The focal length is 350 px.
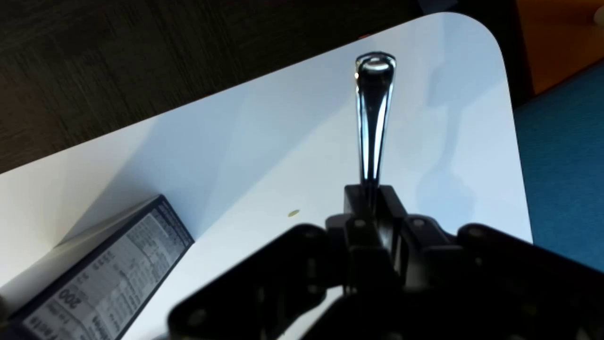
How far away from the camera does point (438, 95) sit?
0.709 feet

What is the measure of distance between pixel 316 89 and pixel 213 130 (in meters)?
0.07

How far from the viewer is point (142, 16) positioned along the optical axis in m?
0.79

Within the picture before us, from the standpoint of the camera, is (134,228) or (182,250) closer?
(134,228)

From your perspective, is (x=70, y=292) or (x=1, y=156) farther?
(x=1, y=156)

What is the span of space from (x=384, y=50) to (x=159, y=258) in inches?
7.42

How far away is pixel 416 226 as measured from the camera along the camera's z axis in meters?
0.13

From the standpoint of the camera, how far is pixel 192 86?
2.738ft

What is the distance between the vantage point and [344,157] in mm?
232

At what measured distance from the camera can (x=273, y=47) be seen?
79.3cm

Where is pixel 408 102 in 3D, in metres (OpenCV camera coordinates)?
(0.066, -0.043, 0.218)

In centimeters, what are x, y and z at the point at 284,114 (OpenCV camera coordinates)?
(-1.3, -3.7, 22.6)

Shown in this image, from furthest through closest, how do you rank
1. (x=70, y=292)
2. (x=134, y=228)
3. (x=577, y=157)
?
1. (x=577, y=157)
2. (x=134, y=228)
3. (x=70, y=292)

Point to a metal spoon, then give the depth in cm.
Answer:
(374, 118), 15.7 cm

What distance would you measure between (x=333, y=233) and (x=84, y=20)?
0.93 metres

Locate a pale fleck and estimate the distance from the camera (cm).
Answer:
(294, 213), 24.7 cm

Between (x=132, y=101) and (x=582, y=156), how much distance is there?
0.89m

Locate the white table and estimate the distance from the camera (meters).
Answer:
(498,189), 0.231 meters

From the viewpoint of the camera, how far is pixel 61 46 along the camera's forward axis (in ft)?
2.72

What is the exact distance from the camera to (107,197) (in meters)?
0.25
